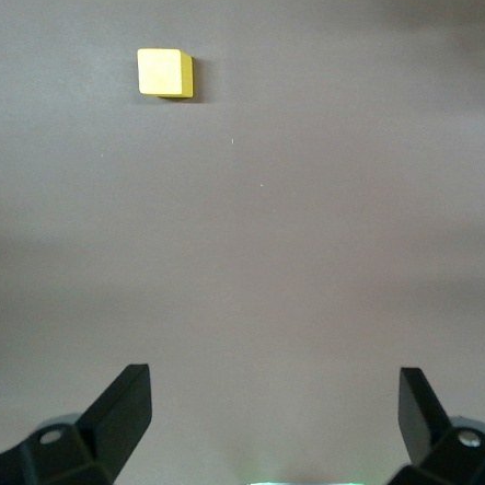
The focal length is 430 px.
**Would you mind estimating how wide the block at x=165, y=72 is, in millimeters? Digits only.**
63

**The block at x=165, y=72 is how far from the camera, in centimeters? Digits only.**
47.8

